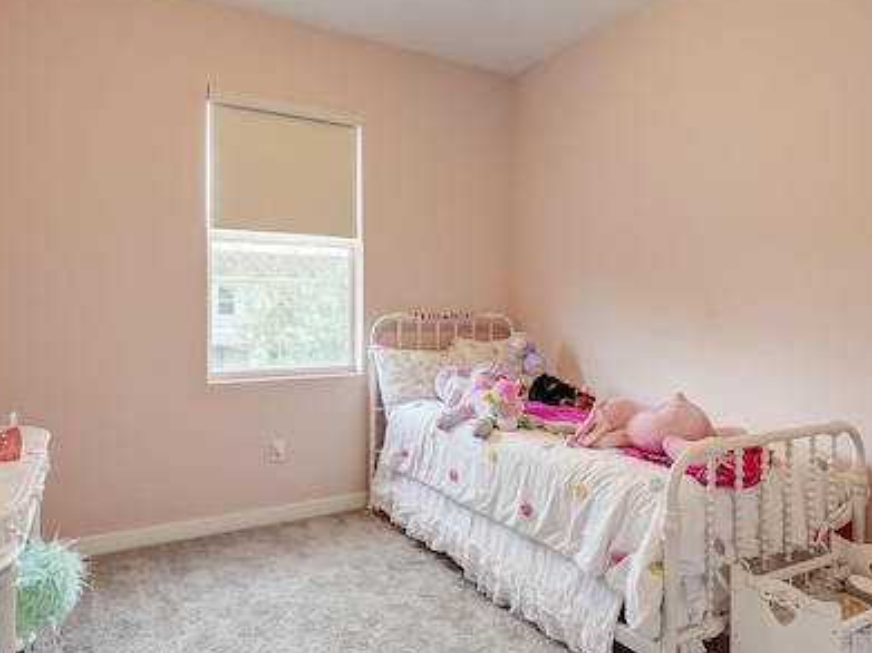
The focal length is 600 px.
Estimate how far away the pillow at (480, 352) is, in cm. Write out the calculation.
Endpoints: (448, 352), (510, 354)
Real span ≈ 37.4 cm
Span in the image = √((510 - 448)² + (354 - 352)²) = 62 px
Depth = focal length · real span / span in the image = 600 · 37.4 / 62 = 361.9 cm
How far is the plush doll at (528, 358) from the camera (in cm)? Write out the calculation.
Endpoints: (509, 335), (537, 377)
Real span ≈ 29.7 cm
Span in the image = √((537 - 509)² + (377 - 335)²) = 50 px
Depth = focal length · real span / span in the image = 600 · 29.7 / 50 = 356.4 cm
